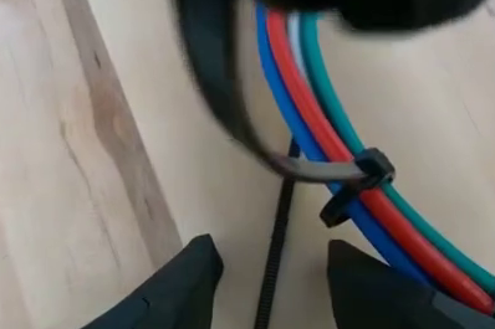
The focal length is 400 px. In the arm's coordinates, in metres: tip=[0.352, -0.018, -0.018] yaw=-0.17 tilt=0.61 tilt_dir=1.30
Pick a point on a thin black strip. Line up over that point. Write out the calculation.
Thin black strip: pixel (268, 296)
Spot straight below the gripper: (273, 257)
Error right in the image ≈ -0.002 m
Error up in the image ≈ -0.011 m
Image right, in the arm's axes = (cos(yaw), sin(yaw)) = (cos(-0.17), sin(-0.17)) = (0.986, -0.169)
Image up, in the arm's axes = (-sin(yaw), cos(yaw)) = (0.169, 0.986)
Move = error right · image right + error up · image up = -0.002 · (0.986, -0.169) + (-0.011) · (0.169, 0.986) = (-0.004, -0.011) m
Goal = tip + move = (0.352, -0.018) + (-0.004, -0.011) = (0.348, -0.029) m
Length of the move = √((-0.004)² + (-0.011)²) = 0.012 m
Lined up before the move (within 0.02 m)? 0.012 < 0.02, so yes
